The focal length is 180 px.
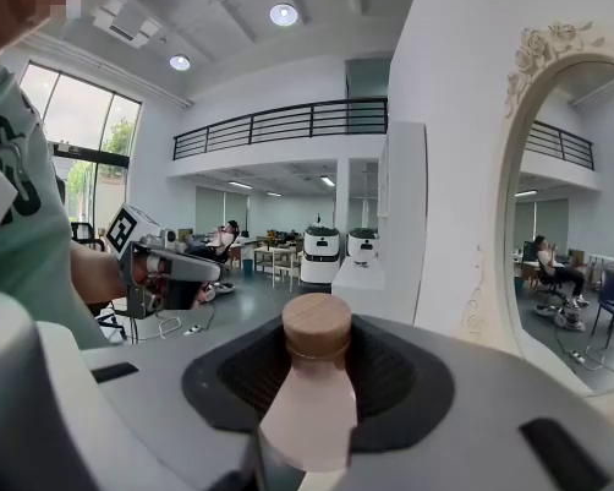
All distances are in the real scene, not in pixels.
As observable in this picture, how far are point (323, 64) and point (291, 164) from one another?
269.9 cm

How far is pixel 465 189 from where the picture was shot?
0.566 metres

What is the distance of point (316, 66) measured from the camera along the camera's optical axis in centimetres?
328.4

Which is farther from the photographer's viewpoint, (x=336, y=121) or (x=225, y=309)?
(x=336, y=121)

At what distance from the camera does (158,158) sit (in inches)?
184.05

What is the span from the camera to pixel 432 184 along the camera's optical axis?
37.26 inches

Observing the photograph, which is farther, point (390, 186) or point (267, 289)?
point (267, 289)

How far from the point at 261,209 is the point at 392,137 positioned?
623.2cm

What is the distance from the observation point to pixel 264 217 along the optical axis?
6.779m

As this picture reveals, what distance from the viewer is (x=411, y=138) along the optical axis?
1.007m

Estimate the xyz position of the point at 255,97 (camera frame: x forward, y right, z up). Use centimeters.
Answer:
(388.4, -141.9, 384.6)

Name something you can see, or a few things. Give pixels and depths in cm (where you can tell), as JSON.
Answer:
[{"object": "small bottle", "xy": [310, 415]}, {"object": "round wooden cap", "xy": [318, 326], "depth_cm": 9.2}]

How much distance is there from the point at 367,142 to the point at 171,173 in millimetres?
6145

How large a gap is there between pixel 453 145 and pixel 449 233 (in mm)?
415

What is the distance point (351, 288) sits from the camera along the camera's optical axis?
1.298m

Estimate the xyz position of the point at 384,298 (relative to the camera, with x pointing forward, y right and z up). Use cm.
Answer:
(123.3, 54.5, -38.1)

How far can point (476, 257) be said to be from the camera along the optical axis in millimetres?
499

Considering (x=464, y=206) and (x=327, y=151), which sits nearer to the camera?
(x=464, y=206)
